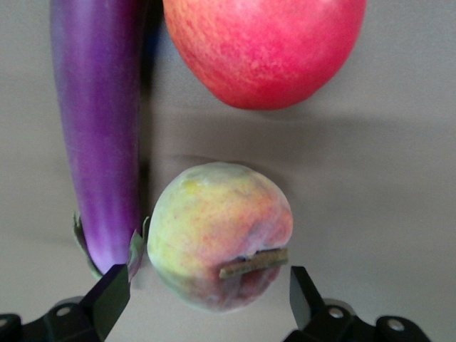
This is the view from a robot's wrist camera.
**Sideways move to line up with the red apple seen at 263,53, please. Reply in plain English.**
The side offset from the fingertips to the red apple seen at 263,53 works out to 22 mm right.

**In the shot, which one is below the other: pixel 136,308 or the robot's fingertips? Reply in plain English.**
In the shot, pixel 136,308 is below the robot's fingertips.

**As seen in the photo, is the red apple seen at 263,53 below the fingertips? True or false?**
False.

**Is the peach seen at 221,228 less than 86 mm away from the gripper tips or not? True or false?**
true

